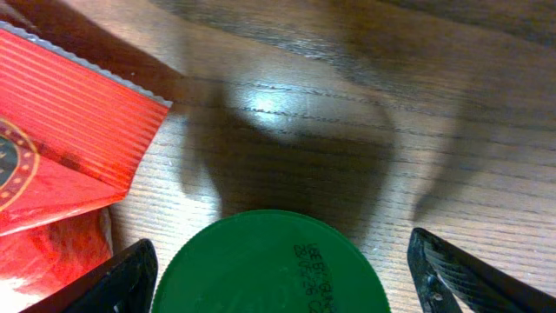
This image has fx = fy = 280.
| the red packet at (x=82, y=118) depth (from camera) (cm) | 7.4 |
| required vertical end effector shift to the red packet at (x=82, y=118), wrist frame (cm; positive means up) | 4.9 |
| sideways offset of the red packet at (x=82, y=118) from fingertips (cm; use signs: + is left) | 5.1 |
